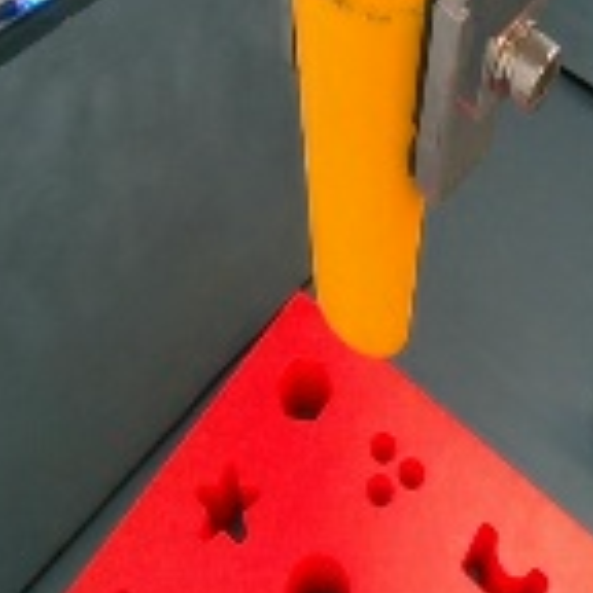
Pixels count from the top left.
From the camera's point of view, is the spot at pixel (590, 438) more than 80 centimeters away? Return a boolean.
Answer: False
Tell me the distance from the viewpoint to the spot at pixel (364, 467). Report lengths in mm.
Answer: 386 millimeters.
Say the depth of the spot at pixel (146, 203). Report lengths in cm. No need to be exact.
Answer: 44 centimeters.
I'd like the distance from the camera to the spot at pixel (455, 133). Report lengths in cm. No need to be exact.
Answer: 12 centimeters.
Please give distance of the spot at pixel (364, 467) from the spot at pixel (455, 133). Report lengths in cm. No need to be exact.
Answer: 28 centimeters.
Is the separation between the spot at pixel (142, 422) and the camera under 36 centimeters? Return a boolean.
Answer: False
